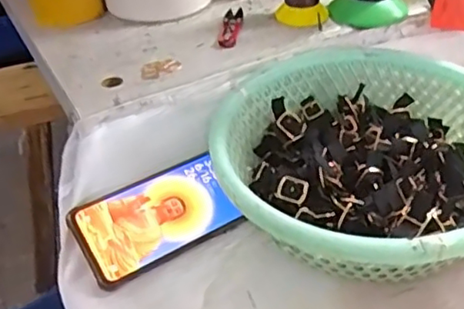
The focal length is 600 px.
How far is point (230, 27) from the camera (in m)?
0.649
